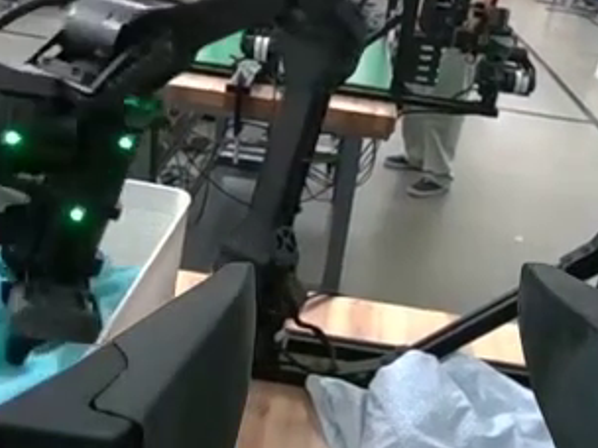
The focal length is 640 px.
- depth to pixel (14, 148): 374 millimeters
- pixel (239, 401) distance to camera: 96 millimeters
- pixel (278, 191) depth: 652 millimeters
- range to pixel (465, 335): 673 millimeters
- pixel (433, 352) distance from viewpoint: 680 millimeters
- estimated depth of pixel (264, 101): 1682 millimeters
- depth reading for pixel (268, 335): 733 millimeters
